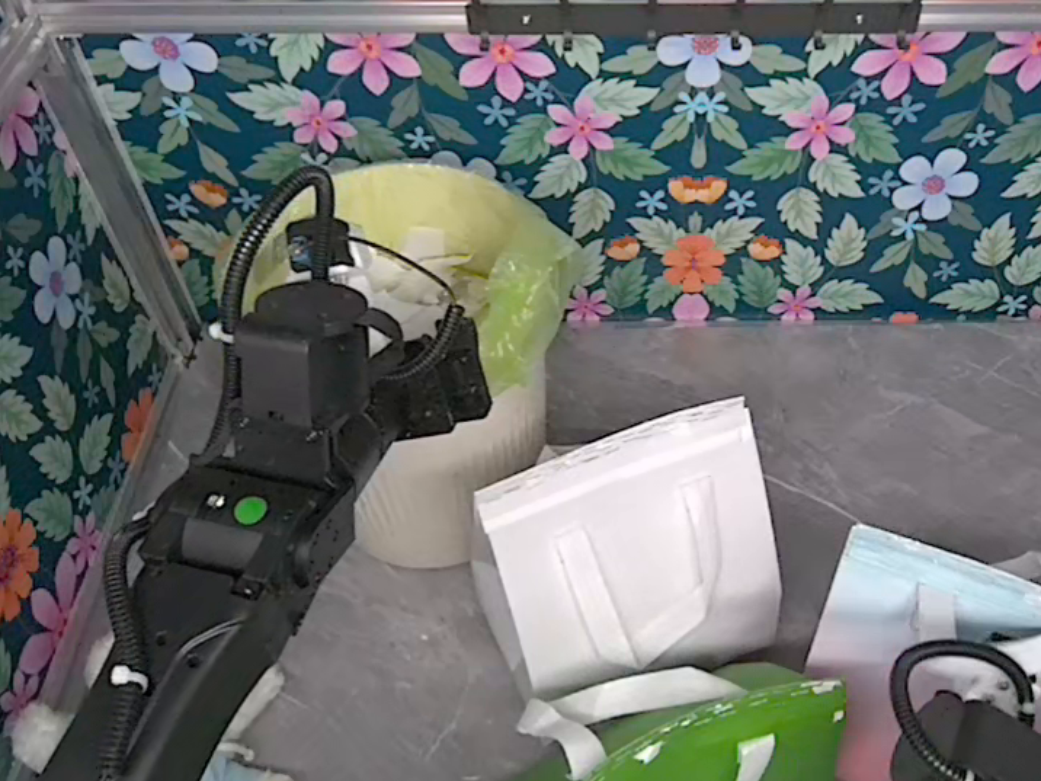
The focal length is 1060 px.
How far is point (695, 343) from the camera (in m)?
1.23
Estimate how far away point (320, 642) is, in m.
0.99
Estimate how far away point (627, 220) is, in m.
1.16
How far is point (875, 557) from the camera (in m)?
0.78
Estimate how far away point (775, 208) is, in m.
1.14
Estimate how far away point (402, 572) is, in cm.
102.6
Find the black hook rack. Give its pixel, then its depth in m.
(563, 19), 0.935 m
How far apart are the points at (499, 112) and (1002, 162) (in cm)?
51.7
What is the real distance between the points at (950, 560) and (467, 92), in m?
0.63
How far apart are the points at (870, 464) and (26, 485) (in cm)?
82.5
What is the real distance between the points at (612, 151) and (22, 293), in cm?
57.4
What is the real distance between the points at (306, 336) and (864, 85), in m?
0.70
